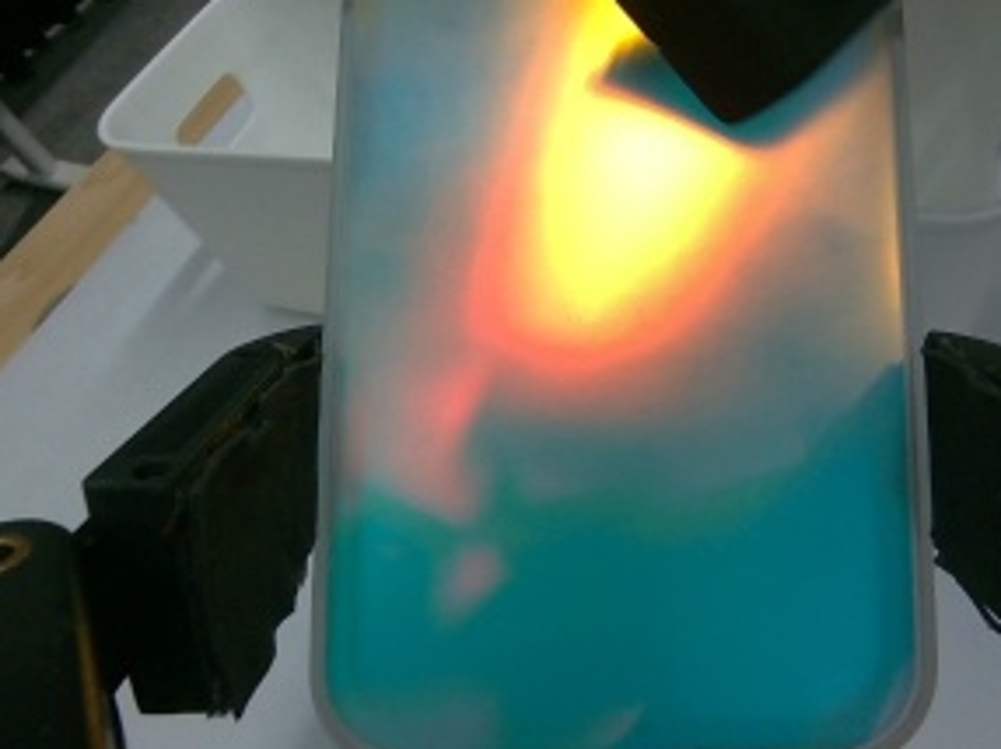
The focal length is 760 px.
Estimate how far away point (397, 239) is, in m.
0.08
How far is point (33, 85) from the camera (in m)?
1.88
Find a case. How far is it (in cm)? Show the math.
Location: (621, 456)
Opposite edges: (327, 348), (915, 348)
Size in the image = 915 - 327 = 588 px
True size ≈ 6.4 cm
Depth = focal length · true size / size in the image = 760 · 6.4 / 588 = 8.3 cm
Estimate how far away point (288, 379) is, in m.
0.08
